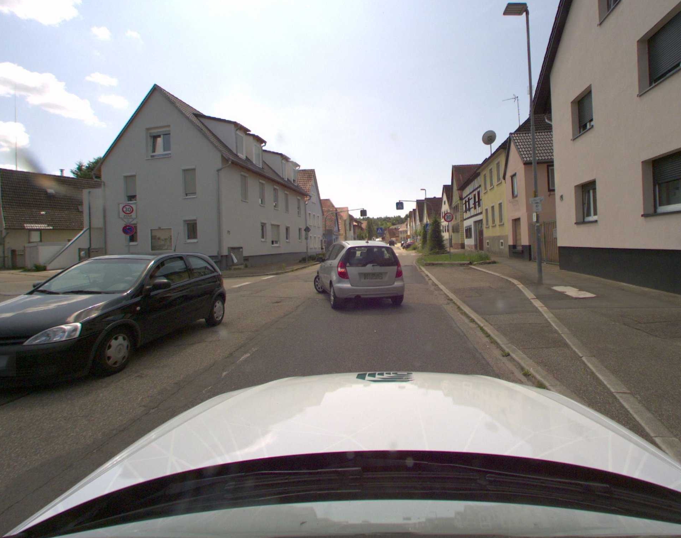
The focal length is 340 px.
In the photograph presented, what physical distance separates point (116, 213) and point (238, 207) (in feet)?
24.9

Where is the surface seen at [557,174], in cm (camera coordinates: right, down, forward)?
(817, -350, 1187)

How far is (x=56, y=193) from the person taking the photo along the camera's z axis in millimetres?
39064

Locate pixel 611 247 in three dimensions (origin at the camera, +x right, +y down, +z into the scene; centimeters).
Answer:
(745, -57, 865)

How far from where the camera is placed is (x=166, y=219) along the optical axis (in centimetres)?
2202

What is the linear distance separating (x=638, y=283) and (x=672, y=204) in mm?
2013

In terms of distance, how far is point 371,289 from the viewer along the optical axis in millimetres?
7850

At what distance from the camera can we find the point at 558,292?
310 inches

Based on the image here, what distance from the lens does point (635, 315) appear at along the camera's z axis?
17.4 feet

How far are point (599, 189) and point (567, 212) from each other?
7.32 ft

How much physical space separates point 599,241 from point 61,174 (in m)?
50.4

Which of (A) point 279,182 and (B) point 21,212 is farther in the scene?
(B) point 21,212

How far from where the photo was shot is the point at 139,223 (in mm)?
22691

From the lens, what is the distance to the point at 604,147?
8626 millimetres

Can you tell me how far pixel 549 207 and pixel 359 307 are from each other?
14240 mm

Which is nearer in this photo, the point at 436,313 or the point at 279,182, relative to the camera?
the point at 436,313

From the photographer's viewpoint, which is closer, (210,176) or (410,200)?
(210,176)

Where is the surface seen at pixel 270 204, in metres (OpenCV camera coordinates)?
(-5.31, -4.99, 27.41)

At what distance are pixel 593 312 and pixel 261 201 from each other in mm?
23777

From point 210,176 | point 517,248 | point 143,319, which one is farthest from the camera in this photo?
point 210,176

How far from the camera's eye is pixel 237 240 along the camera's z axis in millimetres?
22302

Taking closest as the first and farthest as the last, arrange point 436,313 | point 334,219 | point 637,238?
point 436,313
point 637,238
point 334,219

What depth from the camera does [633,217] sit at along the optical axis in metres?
7.61
